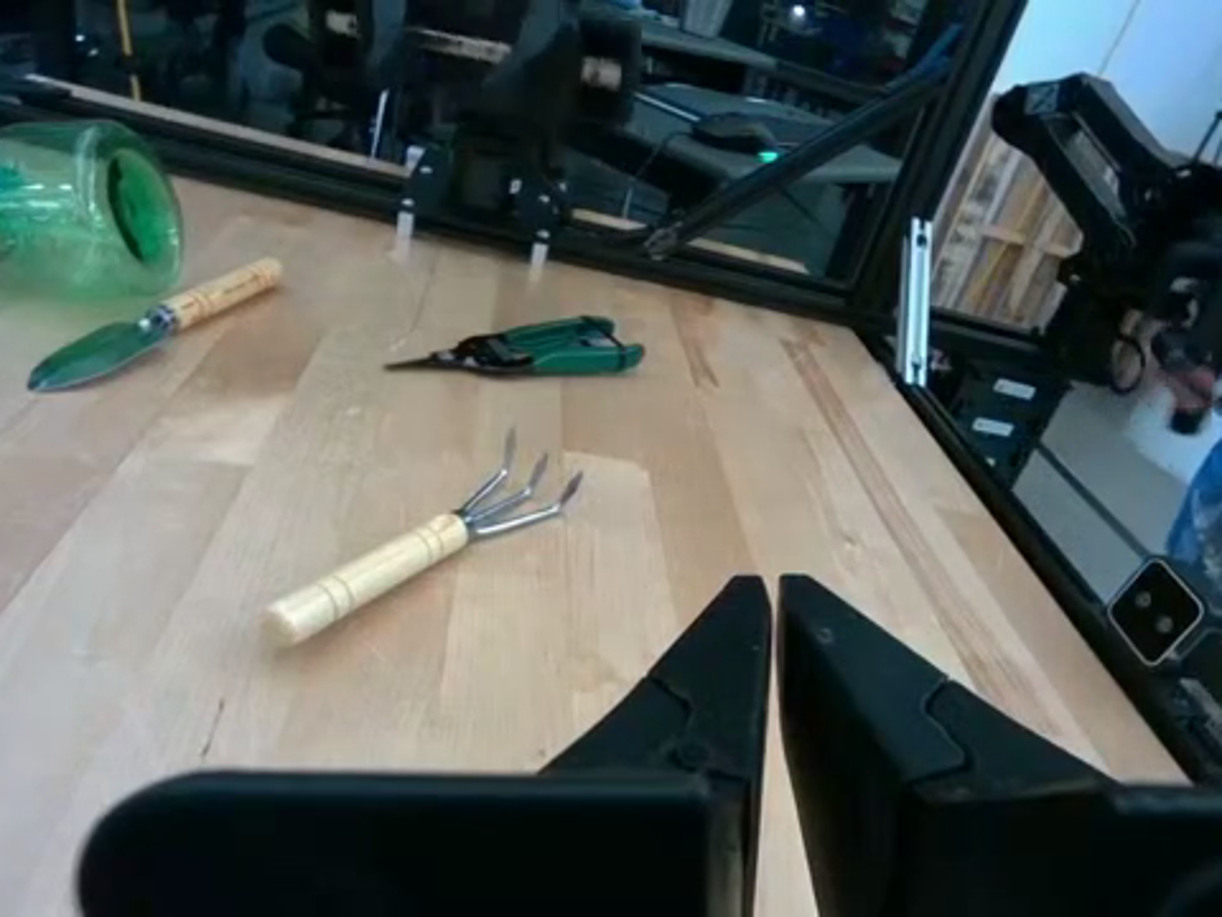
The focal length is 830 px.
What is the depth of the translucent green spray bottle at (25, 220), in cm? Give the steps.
Real size ≈ 7.6 cm
Opposite edges: (25, 123), (25, 281)
Size in pixels = 281 - 123 = 158 px
Depth = focal length * real size / size in pixels = 830 * 7.6 / 158 = 39.9 cm
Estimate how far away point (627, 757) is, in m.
0.060
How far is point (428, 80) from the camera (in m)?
0.478
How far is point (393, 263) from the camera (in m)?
0.597
